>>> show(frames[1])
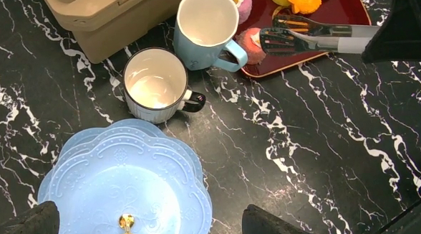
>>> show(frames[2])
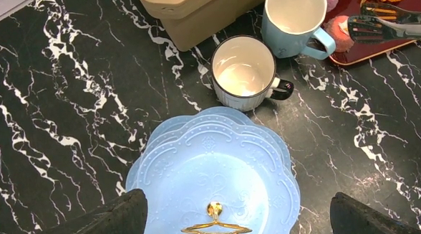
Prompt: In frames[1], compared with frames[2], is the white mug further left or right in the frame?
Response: Left

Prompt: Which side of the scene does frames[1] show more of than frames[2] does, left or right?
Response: Right

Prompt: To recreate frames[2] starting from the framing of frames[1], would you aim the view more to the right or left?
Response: Left

